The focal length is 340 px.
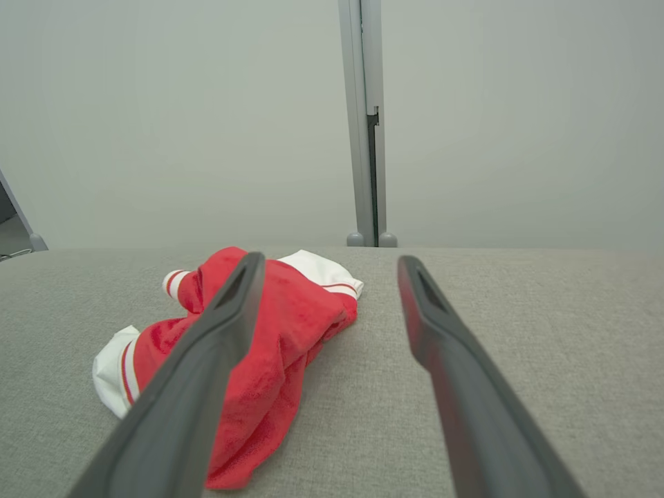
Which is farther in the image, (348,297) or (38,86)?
(38,86)

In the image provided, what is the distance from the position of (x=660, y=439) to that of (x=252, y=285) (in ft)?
0.848

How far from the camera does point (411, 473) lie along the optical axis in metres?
0.190

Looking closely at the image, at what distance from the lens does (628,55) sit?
18.98 inches

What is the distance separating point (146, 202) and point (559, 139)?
0.889m

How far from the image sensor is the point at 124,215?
86.4cm

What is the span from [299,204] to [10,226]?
2.027 metres

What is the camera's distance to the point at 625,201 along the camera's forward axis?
584mm

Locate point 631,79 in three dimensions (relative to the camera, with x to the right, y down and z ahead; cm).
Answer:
(46.5, -26.4, 49.6)

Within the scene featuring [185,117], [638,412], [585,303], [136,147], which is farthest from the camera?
[136,147]

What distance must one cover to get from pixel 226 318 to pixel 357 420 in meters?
0.176

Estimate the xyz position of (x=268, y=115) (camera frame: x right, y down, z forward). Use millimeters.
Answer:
(-125, -261, 656)

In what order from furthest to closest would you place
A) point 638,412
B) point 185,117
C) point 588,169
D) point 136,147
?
point 136,147, point 185,117, point 588,169, point 638,412

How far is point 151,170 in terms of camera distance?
77.8cm

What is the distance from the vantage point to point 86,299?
0.387 m

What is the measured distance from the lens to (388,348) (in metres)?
0.270

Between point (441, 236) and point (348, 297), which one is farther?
point (441, 236)

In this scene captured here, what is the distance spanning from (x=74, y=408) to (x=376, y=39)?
0.622 meters

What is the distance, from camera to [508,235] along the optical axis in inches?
26.21

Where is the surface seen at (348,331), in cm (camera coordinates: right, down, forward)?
(1.5, 7.2, 29.3)

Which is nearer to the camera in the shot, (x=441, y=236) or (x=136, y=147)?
(x=441, y=236)

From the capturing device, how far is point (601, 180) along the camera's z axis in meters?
0.577

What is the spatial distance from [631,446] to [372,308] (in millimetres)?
199
